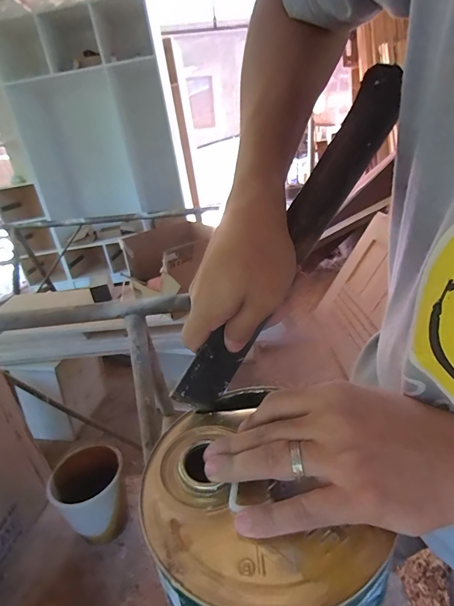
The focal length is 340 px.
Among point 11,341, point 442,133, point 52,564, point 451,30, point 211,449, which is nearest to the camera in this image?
point 451,30

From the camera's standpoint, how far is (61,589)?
348 mm

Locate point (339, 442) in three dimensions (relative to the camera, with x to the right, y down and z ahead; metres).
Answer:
(0.064, 0.080, 0.196)

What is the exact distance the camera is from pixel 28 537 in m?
0.395

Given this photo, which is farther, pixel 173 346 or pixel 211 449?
pixel 173 346

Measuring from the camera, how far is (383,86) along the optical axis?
263 millimetres

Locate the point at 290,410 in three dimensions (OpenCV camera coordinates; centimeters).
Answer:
(4.3, 7.2, 23.0)

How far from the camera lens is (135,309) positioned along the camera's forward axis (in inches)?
33.47

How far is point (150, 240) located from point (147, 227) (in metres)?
1.389

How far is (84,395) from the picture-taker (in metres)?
1.635

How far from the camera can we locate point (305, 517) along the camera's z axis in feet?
0.613

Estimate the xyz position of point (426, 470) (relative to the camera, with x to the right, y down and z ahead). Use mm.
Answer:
(109, 91, 186)

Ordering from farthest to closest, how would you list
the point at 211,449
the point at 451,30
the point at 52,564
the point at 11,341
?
the point at 11,341 → the point at 52,564 → the point at 211,449 → the point at 451,30

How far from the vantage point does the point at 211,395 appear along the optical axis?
0.288m

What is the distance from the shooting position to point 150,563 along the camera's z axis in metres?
0.370

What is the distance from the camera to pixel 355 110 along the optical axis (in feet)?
0.901

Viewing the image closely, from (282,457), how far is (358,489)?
0.043m

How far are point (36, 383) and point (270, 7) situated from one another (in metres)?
1.578

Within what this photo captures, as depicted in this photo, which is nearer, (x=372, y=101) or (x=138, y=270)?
(x=372, y=101)

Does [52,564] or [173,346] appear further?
[173,346]

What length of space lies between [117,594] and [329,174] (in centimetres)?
44.3

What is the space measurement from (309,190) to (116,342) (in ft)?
4.131
